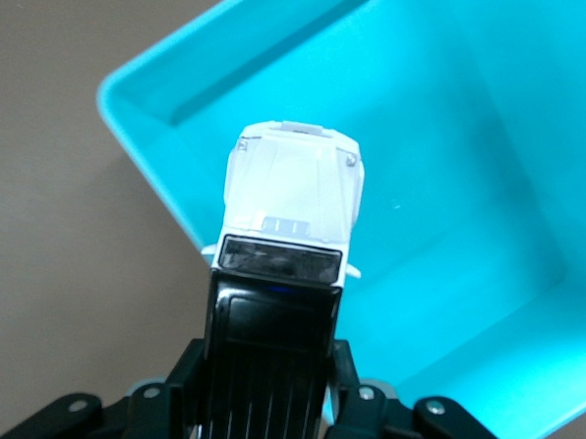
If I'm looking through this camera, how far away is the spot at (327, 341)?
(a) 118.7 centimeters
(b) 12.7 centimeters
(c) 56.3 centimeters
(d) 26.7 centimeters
b
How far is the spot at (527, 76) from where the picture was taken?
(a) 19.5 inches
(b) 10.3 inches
b
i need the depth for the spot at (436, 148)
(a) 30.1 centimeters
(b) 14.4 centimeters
a
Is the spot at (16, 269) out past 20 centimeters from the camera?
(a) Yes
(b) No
a
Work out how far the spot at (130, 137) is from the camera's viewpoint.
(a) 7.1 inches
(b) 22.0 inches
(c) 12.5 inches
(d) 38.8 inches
a
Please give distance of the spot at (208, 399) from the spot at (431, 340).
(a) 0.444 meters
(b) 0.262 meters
b
